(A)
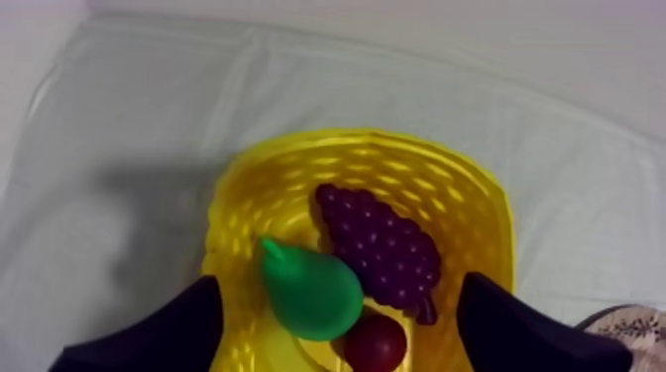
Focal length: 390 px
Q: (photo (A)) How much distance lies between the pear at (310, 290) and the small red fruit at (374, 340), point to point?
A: Roughly 5.9 cm
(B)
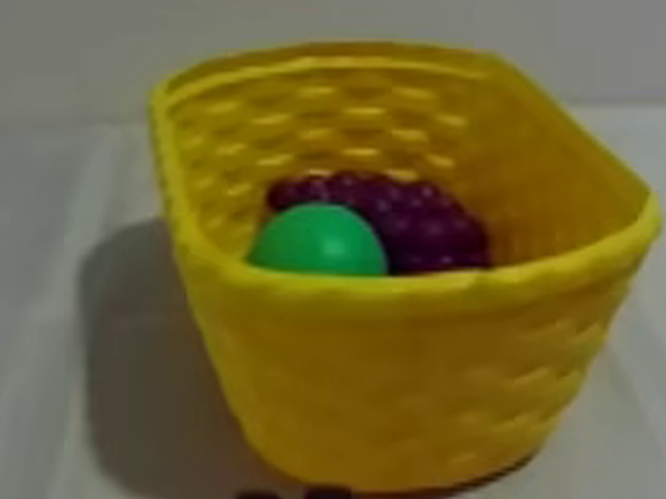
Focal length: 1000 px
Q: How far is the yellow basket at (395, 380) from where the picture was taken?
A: Roughly 35.7 cm
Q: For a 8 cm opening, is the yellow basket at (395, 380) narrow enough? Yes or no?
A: No
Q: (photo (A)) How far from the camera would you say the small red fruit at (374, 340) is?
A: Roughly 25.9 cm
